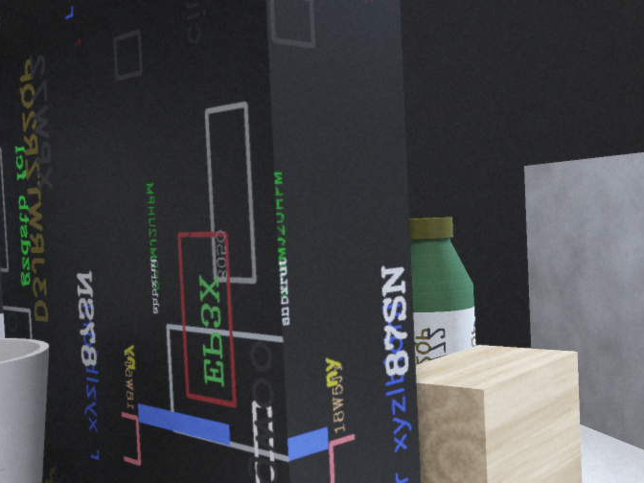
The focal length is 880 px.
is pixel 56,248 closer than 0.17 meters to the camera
nope
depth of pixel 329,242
0.273 meters
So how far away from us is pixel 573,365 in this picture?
0.473 meters
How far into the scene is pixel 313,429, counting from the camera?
0.268 meters
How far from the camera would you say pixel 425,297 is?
0.568 meters
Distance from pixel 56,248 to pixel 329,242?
0.138 meters
